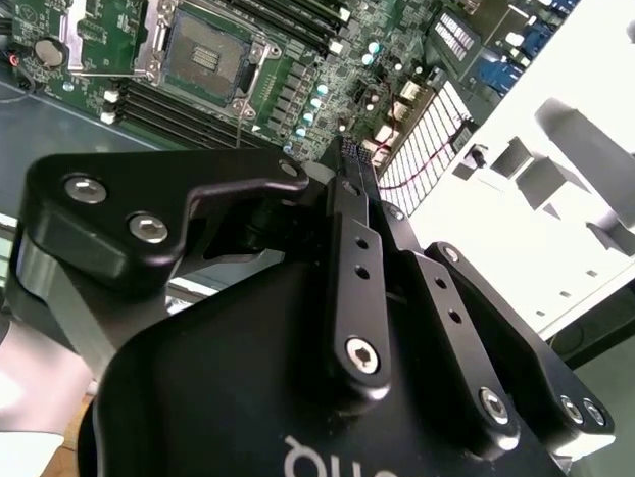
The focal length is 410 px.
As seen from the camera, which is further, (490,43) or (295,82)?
(295,82)

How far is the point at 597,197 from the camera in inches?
15.48

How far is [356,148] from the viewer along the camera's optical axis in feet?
0.56

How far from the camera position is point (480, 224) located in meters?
0.43

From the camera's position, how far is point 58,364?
1.313 feet

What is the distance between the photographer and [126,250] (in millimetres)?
68

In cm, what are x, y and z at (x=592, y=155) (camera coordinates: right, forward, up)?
(20.9, 30.5, 6.3)

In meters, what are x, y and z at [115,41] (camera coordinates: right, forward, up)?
(-0.157, 0.311, 0.154)

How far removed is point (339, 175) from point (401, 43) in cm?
20.7

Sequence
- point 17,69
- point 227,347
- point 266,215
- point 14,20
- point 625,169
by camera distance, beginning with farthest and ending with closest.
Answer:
point 17,69, point 14,20, point 625,169, point 266,215, point 227,347

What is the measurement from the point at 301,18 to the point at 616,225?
1.210 feet

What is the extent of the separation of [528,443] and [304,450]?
0.170 ft

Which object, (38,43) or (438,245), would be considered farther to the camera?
(38,43)

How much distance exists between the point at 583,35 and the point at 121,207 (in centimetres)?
18.1

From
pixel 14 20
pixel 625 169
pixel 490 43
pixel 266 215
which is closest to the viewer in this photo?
pixel 266 215

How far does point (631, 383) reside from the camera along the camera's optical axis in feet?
5.50

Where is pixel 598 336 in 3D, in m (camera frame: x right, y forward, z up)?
(1.236, 1.767, -0.431)

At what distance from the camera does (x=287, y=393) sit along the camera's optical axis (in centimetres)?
6.6

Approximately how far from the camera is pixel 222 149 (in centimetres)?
10.8

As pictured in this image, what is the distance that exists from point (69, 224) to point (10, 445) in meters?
0.43

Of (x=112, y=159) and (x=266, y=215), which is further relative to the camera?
(x=266, y=215)

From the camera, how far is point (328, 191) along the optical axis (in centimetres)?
12.6

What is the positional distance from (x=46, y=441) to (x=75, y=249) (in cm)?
43.1
